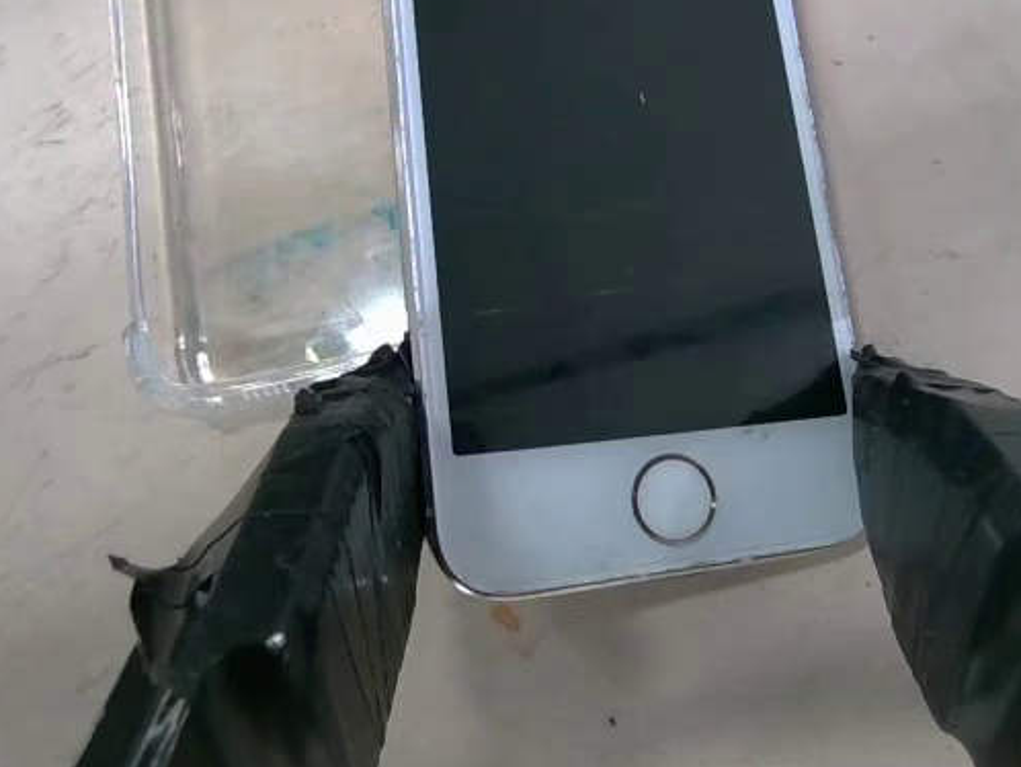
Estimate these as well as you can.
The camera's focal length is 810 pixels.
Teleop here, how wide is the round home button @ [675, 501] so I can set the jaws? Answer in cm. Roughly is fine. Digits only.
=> 1
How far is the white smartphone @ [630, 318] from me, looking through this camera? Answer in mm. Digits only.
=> 100
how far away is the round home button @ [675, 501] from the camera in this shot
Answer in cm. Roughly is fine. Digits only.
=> 10
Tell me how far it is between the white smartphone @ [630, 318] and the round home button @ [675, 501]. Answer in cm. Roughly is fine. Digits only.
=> 2
